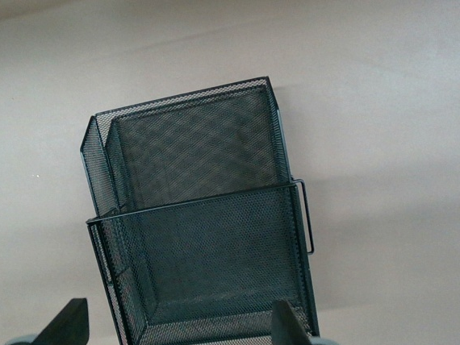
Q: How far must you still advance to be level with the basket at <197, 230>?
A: 34.7 cm.
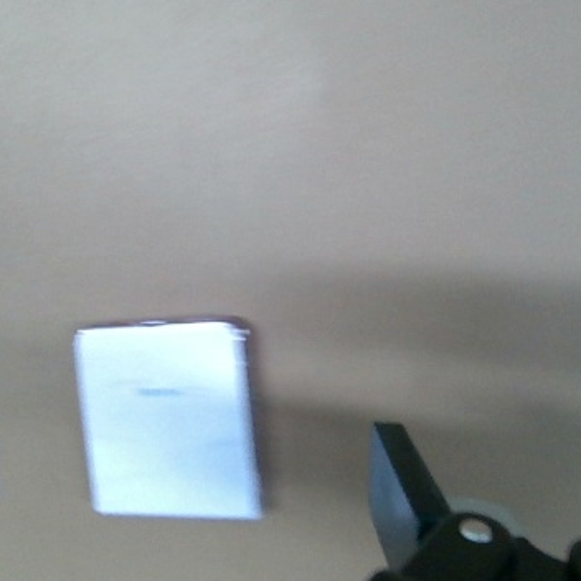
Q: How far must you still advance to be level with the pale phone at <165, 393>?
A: 10.3 cm.
